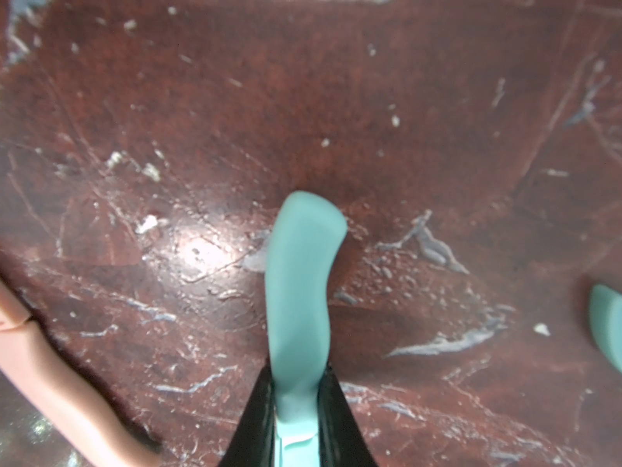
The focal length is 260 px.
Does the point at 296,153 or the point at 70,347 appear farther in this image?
the point at 70,347

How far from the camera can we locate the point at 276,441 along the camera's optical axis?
63 millimetres

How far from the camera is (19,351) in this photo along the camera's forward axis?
0.085 m

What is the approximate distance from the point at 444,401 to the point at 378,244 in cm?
6.8

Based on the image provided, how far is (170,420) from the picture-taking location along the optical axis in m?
0.110

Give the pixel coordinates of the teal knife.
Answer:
(299,283)

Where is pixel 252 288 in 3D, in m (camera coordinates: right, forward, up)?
(-0.019, 0.082, -0.016)

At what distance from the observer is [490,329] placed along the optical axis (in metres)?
0.087

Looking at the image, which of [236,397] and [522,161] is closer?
[522,161]

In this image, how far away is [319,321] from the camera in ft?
0.257

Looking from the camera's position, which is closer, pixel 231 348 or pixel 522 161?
pixel 522 161

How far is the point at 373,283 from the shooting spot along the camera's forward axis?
0.266 ft

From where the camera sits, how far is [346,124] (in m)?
0.063

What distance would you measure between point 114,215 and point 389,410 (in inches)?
4.53

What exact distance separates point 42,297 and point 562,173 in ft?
0.521

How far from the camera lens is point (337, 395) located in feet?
0.244

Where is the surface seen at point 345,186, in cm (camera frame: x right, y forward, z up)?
(0.9, 6.9, 1.1)

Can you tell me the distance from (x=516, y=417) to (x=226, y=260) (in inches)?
4.70
